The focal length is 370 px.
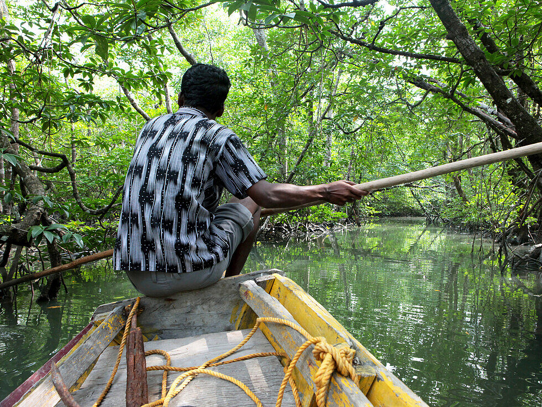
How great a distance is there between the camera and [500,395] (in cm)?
254

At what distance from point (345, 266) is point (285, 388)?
607 centimetres

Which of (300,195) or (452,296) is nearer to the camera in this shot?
(300,195)

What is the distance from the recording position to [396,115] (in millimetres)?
6354

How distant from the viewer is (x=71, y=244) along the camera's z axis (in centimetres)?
516

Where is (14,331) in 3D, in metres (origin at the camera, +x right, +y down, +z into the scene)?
(-2.54, 1.26, 3.72)

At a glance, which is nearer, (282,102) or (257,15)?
(257,15)

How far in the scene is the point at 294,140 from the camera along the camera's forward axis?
931 cm

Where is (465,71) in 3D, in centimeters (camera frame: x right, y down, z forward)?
(192, -130, 361)

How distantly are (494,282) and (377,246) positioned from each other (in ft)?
14.3

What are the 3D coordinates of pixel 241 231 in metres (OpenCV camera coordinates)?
(-0.16, 0.15, 1.98)

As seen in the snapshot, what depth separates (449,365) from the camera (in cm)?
295

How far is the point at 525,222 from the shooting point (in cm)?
633

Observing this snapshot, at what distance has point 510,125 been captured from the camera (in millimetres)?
3728

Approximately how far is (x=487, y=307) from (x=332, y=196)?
3.86 metres

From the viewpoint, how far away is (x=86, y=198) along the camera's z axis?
5.99m

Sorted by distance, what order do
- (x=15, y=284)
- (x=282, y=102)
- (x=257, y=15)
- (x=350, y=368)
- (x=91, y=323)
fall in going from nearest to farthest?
(x=350, y=368)
(x=91, y=323)
(x=257, y=15)
(x=15, y=284)
(x=282, y=102)

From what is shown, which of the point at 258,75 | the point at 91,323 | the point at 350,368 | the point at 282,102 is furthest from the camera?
the point at 258,75

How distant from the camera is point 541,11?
9.19ft

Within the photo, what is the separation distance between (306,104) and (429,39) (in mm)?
3360

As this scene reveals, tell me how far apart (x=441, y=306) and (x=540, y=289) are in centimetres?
203

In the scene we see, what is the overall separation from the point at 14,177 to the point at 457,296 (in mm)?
5472
